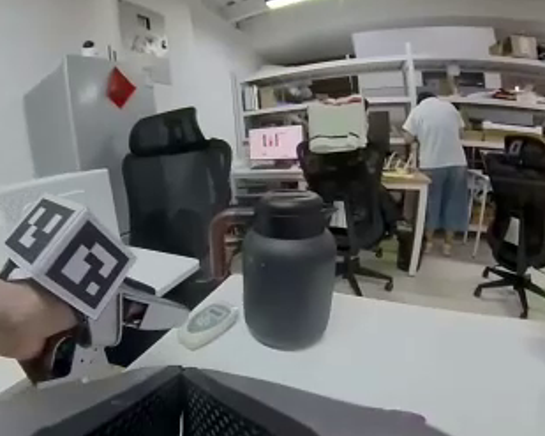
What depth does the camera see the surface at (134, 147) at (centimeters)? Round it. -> 99 cm
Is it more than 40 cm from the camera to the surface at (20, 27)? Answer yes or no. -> yes
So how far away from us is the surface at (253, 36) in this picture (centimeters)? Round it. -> 352 cm
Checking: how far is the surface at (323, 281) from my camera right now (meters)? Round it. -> 0.36 m
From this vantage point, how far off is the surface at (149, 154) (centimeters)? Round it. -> 101 cm
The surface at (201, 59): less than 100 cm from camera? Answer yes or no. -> no
